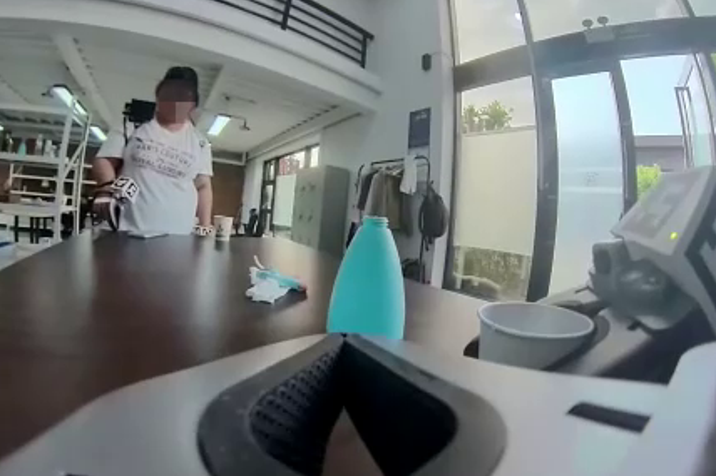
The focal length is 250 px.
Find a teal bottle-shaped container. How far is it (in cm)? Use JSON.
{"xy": [368, 289], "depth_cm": 23.0}
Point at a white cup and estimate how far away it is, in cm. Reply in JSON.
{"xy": [521, 334], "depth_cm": 10.4}
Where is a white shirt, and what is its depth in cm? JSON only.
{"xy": [163, 162], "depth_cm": 100.5}
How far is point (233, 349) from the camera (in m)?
0.221
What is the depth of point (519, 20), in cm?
200.1
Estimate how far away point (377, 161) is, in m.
3.072
